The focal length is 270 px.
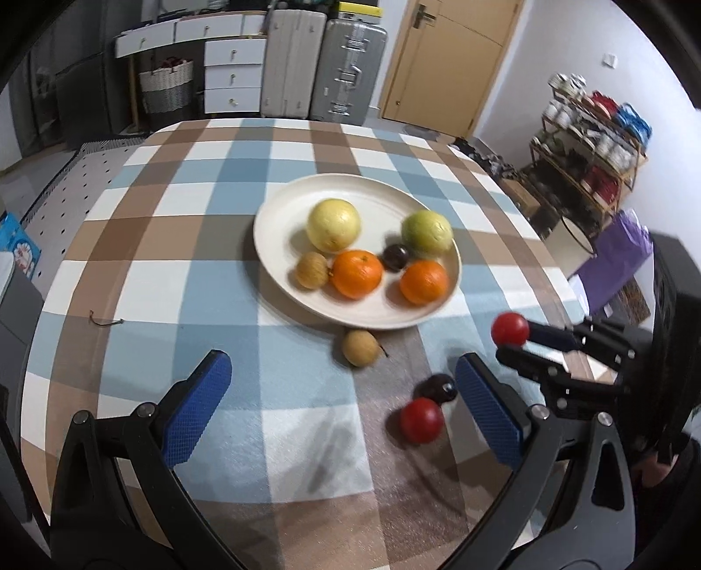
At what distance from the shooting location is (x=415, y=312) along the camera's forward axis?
0.220m

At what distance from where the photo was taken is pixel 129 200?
25.1 cm

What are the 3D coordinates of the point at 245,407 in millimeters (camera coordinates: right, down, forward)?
(-65, 88, 155)

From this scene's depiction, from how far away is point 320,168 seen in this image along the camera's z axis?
1.184 feet

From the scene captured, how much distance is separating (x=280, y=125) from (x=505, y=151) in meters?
2.499

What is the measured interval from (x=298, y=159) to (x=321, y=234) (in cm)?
20.8

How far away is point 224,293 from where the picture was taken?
0.205m

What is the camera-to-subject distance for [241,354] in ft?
0.583

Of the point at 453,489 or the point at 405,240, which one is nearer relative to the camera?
the point at 453,489

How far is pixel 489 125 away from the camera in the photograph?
222.6 centimetres

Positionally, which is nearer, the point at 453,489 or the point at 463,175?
the point at 453,489

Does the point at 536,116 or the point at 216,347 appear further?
the point at 536,116

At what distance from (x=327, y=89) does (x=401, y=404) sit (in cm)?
175.9

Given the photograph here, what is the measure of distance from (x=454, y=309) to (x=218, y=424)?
0.224 metres

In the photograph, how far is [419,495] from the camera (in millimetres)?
133

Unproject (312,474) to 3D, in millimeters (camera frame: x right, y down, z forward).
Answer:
(-19, 126, 135)

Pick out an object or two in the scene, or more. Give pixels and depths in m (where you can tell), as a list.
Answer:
- shoe rack [587,147]
- dark plum [438,387]: 0.170 m
- small twig [121,321]: 0.164 m
- cream plate [280,210]: 0.259 m
- small brown fruit [359,348]: 0.176 m

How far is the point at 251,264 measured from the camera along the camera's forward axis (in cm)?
23.1
